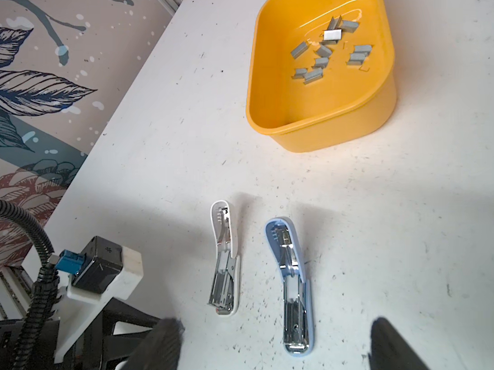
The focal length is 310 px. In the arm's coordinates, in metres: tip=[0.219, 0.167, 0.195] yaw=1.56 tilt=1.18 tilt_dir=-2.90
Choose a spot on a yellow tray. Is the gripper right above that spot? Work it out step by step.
Yellow tray: at (342, 120)
Where the gripper would land: (403, 368)
Gap right in the image: about 0.003 m
Gap up in the image: about 0.185 m
Image right, in the arm's axes = (cos(yaw), sin(yaw)) = (cos(1.56), sin(1.56)) = (0.011, 1.000)
Image up, in the arm's axes = (-sin(yaw), cos(yaw)) = (-1.000, 0.011)
Move = gap right * image right + gap up * image up = 0.003 * (0.011, 1.000) + 0.185 * (-1.000, 0.011) = (-0.185, 0.005) m
Goal = tip + move = (0.219, 0.167) + (-0.185, 0.005) = (0.034, 0.172) m
Distance to move = sqrt((-0.185)^2 + 0.005^2) = 0.185 m
Lined up (within 0.02 m)? 0.185 >= 0.02, so no
